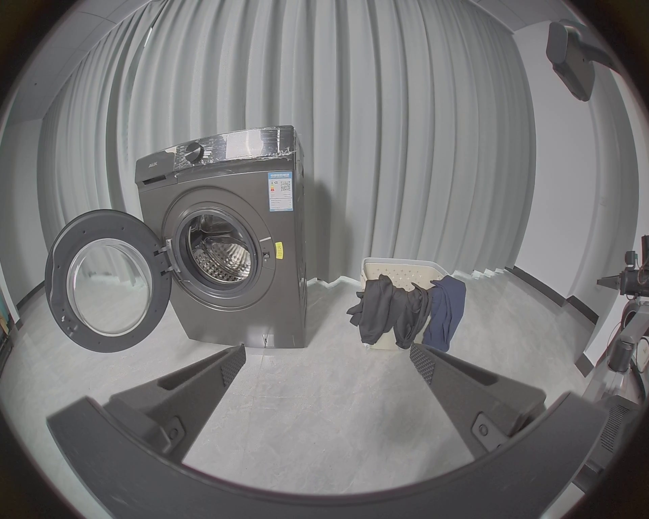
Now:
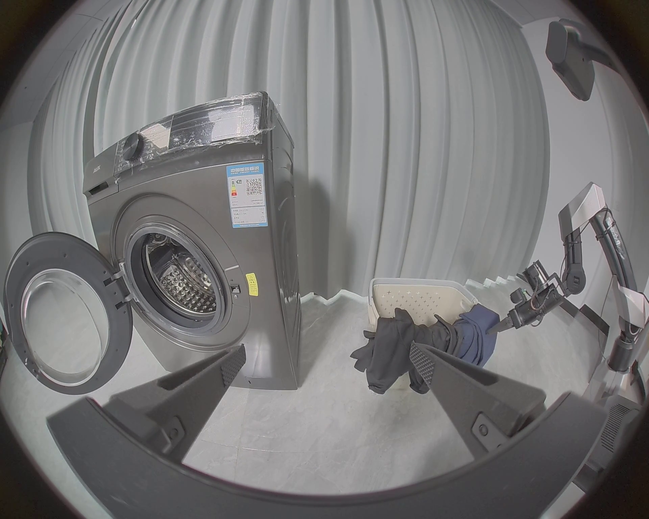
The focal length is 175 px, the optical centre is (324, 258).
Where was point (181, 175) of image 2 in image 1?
[234, 176]
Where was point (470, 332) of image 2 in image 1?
[438, 292]
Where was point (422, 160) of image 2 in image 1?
[410, 164]
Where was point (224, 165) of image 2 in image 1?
[267, 171]
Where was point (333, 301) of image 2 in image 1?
[334, 285]
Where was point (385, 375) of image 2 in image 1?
[373, 326]
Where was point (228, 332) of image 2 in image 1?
[254, 292]
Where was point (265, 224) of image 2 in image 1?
[291, 209]
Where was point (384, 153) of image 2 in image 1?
[376, 160]
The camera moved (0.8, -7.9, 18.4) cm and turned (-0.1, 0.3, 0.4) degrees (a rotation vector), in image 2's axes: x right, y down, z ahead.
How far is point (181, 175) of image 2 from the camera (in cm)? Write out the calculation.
In image 1: (234, 176)
Lens distortion: too large to triangulate
Estimated depth ≈ 25.0 cm
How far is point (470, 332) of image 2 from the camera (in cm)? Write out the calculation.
In image 1: (438, 292)
Lens distortion: too large to triangulate
Estimated depth ≈ 36.5 cm
